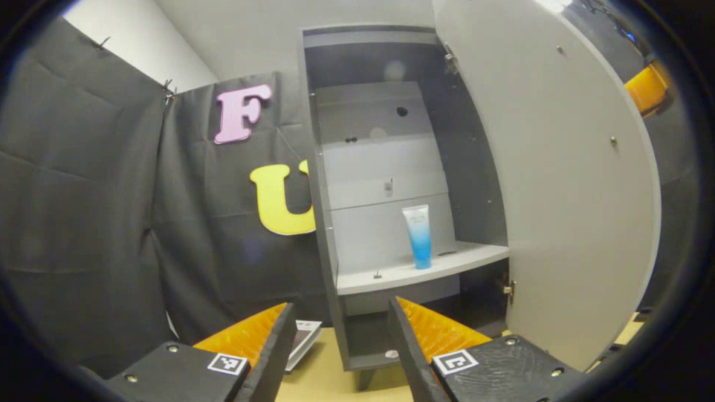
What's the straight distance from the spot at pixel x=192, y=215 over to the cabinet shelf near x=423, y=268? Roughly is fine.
0.93 metres
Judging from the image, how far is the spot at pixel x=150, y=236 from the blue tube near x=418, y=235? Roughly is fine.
1.07 metres
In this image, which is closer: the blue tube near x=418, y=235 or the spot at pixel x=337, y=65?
the blue tube near x=418, y=235
